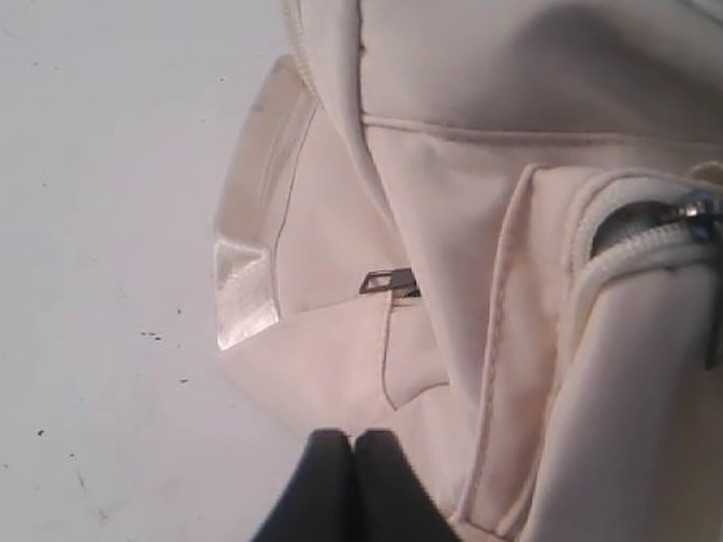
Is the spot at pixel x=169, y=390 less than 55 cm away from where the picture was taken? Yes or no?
yes

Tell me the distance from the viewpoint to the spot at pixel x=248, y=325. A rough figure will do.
27 cm

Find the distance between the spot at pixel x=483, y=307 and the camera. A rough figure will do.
16 cm

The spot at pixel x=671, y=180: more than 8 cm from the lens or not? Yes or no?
yes

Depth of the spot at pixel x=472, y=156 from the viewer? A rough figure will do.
16 cm

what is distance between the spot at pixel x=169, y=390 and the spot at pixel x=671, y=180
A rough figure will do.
19 cm

